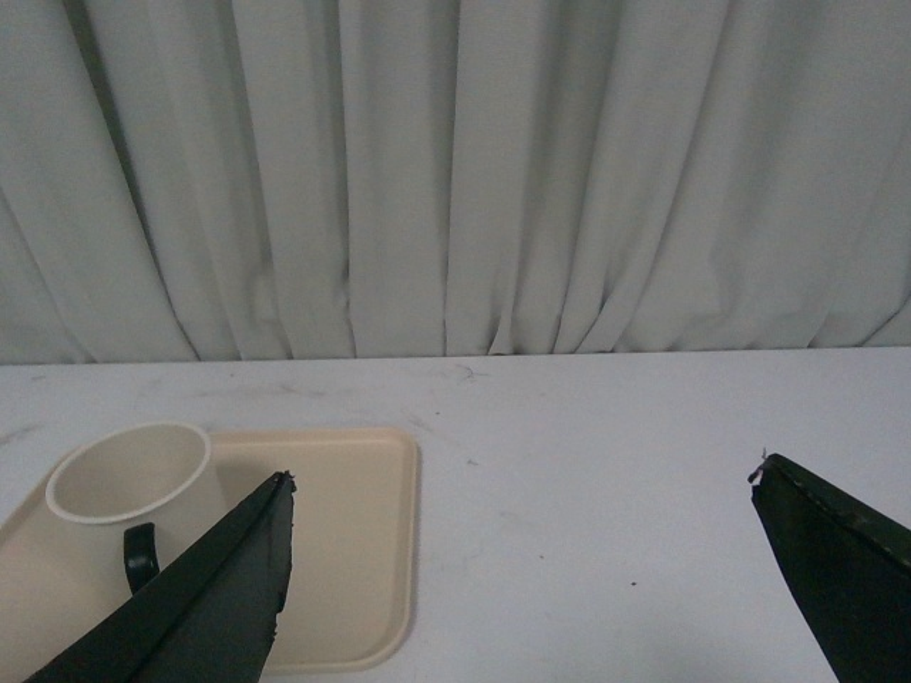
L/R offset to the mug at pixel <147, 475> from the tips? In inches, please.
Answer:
9.3 inches left
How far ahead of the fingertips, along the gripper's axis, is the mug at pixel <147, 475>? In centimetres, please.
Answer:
23.3 centimetres
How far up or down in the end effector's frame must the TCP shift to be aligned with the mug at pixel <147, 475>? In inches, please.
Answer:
8.6 inches down
